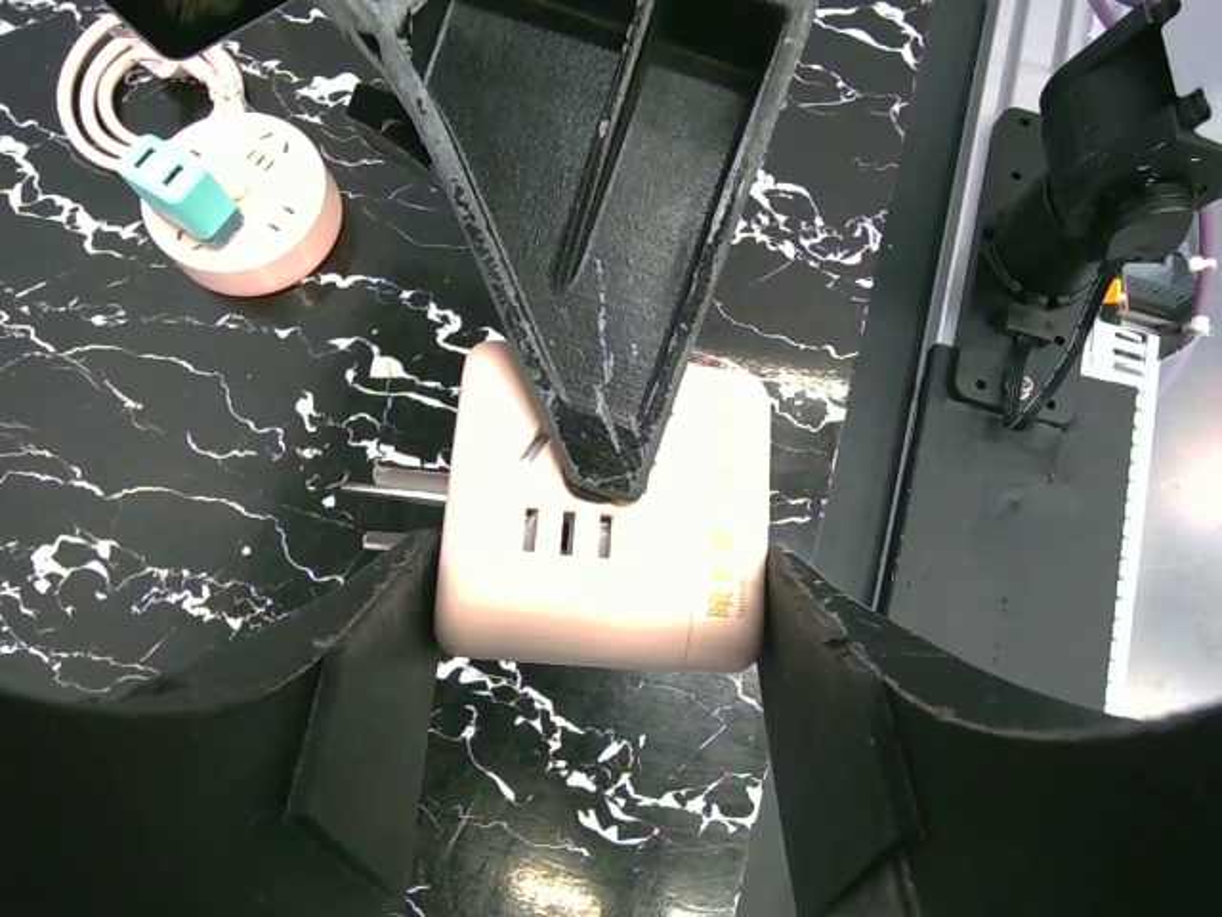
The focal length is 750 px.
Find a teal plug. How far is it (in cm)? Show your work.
Position in the image: (163, 172)
Endpoints: (159, 212), (203, 169)
Size in the image = sqrt((203 - 159)^2 + (212 - 169)^2) = 62 px
Physical size ≈ 3.1 cm
Depth = focal length * physical size / size in the image = 750 * 3.1 / 62 = 37.5 cm
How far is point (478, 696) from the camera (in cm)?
37.5
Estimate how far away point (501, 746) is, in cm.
36.9
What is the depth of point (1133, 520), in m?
0.406
